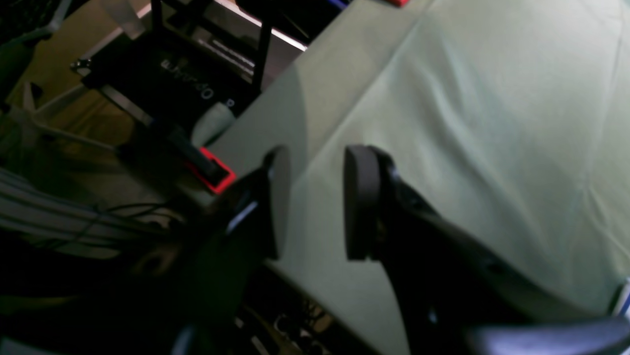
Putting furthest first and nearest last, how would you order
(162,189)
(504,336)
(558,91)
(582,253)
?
(162,189)
(558,91)
(582,253)
(504,336)

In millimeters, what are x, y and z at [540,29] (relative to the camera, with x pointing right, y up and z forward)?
(295, 194, 343)

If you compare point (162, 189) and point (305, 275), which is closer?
point (305, 275)

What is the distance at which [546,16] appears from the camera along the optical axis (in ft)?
1.150

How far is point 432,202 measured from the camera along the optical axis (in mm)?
270

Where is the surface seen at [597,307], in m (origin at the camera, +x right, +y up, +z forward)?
(0.248, -0.114, 0.225)

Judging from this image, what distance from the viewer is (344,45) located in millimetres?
348

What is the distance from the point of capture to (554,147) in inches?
11.07

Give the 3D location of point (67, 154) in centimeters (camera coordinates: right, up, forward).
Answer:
(-116.7, 10.7, 128.1)

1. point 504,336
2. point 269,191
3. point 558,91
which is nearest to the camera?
point 504,336

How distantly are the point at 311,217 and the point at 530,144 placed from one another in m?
0.249

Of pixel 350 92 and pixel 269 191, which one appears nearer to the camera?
pixel 269 191

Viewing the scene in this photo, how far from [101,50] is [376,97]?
1.193m

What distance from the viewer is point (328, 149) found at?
0.298 meters

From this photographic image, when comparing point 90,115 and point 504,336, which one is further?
point 90,115

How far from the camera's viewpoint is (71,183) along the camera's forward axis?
1223 mm

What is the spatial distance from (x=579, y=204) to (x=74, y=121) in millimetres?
1846

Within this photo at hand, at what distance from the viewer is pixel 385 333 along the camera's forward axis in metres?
0.229

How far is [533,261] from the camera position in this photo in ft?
0.794

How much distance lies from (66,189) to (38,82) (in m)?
0.710

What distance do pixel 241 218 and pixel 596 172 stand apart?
0.365 m

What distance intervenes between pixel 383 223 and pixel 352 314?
178mm

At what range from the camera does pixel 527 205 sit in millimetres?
261
